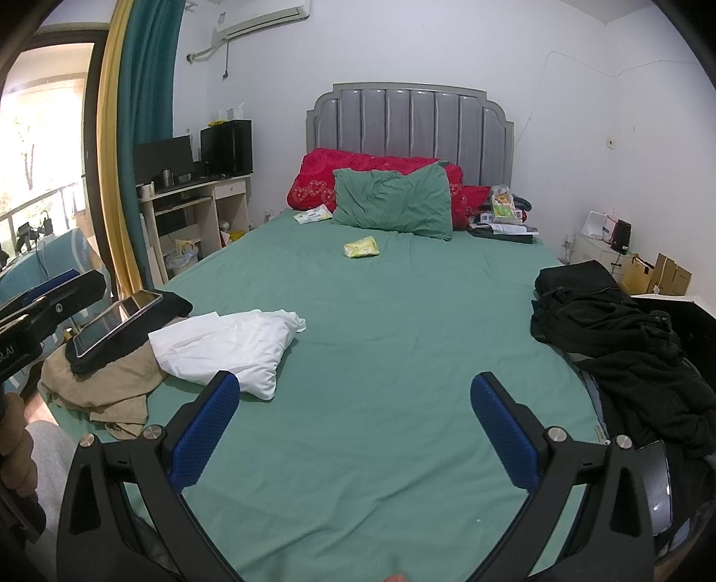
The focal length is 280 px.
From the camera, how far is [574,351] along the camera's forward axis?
1.389ft

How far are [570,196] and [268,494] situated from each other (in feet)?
7.865

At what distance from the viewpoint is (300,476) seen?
0.294 metres

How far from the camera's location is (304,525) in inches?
9.10

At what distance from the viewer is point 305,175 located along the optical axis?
151.7 centimetres

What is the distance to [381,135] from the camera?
1.650 m

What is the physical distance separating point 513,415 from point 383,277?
73.2 centimetres

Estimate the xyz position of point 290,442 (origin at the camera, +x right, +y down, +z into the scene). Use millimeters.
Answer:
(-89, 205, 339)

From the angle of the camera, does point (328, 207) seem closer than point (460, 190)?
No

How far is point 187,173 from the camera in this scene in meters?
1.621

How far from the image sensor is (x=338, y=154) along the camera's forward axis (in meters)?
1.576

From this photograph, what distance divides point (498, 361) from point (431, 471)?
27.6cm

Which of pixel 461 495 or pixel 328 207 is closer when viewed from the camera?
pixel 461 495

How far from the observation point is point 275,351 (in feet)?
1.441

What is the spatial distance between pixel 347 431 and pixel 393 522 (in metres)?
0.153

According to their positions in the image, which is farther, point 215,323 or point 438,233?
point 438,233

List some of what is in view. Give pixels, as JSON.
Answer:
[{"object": "tan garment", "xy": [99, 385]}, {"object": "tablet", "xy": [117, 323]}]

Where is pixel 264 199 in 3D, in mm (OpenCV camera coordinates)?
(-729, -790, 2077)
